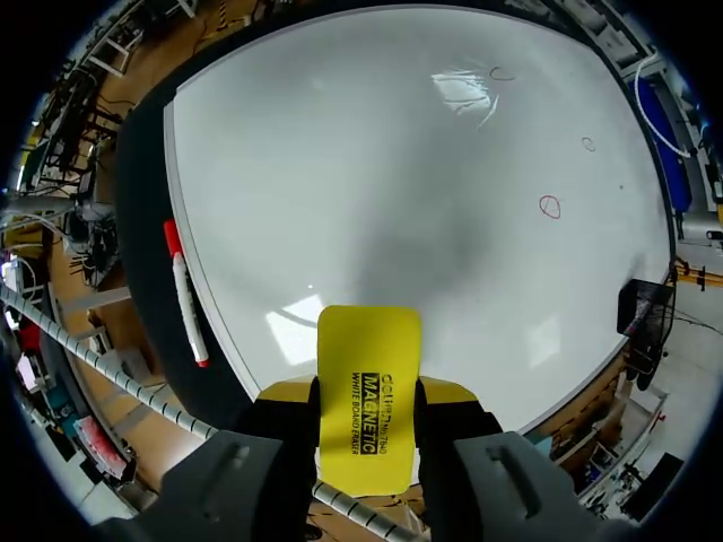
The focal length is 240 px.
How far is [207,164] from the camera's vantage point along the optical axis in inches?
6.72

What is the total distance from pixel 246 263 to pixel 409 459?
182mm

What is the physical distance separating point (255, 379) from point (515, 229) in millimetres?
281

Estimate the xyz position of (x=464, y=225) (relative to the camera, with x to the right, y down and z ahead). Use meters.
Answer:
(0.081, -0.043, 0.184)

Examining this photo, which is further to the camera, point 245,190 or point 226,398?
point 226,398

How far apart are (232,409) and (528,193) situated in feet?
1.25

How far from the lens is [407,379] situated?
3.62 inches

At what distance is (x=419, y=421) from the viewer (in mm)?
78

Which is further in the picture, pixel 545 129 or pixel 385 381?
pixel 545 129

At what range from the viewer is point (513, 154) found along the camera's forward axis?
0.18m

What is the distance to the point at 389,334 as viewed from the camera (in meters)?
0.10

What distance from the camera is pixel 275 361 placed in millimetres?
192

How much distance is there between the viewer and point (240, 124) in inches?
6.59

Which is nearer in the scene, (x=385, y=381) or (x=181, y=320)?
(x=385, y=381)

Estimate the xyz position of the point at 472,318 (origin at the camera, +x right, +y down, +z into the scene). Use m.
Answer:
(0.093, 0.037, 0.193)

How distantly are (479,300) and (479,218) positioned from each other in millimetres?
71

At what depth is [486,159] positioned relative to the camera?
17.7 centimetres

